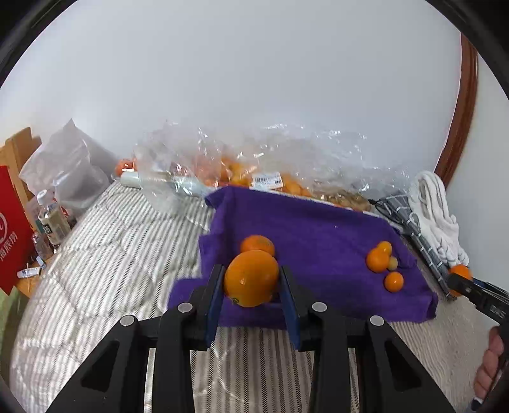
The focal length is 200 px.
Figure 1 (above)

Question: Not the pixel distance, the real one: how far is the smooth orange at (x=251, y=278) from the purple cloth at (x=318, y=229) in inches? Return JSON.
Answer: {"estimate_in": 9.9}

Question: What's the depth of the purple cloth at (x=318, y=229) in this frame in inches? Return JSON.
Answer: {"estimate_in": 12.8}

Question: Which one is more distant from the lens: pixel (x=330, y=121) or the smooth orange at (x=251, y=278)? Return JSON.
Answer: {"estimate": "pixel (x=330, y=121)"}

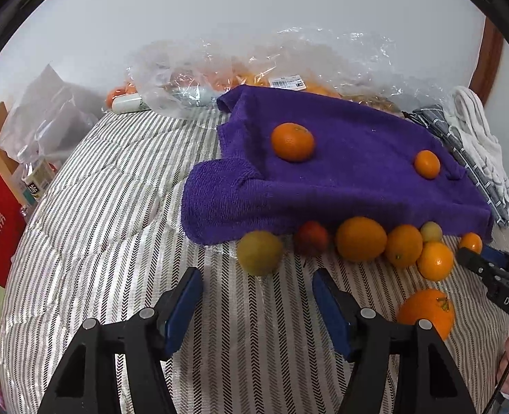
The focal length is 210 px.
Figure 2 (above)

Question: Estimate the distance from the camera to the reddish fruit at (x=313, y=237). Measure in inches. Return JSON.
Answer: {"estimate_in": 5.0}

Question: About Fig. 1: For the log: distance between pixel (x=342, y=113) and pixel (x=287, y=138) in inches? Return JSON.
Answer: {"estimate_in": 6.2}

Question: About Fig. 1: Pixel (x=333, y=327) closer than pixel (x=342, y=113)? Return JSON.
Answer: {"estimate": true}

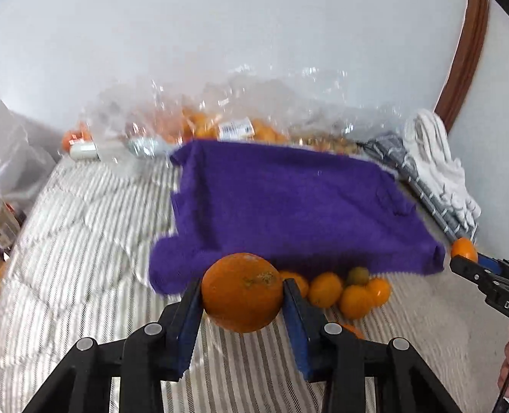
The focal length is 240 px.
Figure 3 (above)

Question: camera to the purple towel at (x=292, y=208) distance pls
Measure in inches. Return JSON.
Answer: {"estimate_in": 11.9}

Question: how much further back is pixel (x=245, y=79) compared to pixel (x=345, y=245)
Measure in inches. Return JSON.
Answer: {"estimate_in": 5.0}

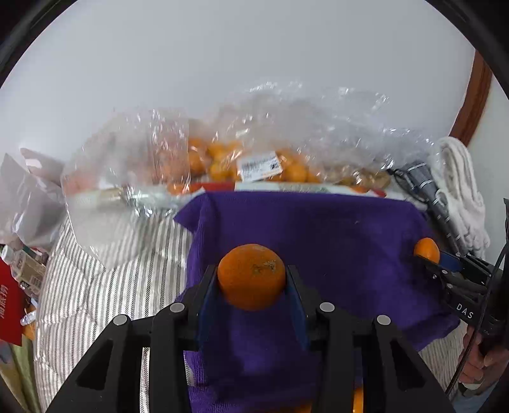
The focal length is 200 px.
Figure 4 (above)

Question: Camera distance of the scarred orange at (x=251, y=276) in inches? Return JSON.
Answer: {"estimate_in": 4.0}

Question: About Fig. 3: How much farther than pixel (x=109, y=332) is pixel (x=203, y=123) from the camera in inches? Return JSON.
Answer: {"estimate_in": 8.7}

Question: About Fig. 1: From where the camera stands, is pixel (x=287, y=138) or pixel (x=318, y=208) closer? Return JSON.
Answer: {"estimate": "pixel (x=318, y=208)"}

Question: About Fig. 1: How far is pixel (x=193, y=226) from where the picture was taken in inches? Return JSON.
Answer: {"estimate_in": 11.0}

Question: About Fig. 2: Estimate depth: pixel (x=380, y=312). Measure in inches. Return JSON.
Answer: {"estimate_in": 4.4}

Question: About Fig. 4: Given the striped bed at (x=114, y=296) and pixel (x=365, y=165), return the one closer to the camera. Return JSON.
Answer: {"estimate": "striped bed at (x=114, y=296)"}

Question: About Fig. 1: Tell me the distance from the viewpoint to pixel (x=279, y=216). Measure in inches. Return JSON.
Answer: {"estimate_in": 12.6}

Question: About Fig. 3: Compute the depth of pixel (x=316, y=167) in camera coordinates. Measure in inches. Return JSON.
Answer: {"estimate_in": 15.0}

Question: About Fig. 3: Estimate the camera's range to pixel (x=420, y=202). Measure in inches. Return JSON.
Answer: {"estimate_in": 16.3}

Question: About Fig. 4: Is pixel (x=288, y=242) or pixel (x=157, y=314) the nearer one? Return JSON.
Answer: {"estimate": "pixel (x=157, y=314)"}

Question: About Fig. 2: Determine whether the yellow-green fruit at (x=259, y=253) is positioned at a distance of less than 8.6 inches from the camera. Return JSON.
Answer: {"estimate": true}

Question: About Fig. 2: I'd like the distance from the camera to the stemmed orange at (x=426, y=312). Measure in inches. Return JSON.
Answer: {"estimate_in": 3.1}

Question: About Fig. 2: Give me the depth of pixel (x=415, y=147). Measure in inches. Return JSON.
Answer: {"estimate_in": 10.5}

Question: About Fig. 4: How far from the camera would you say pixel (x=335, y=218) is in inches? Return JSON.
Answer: {"estimate_in": 9.5}

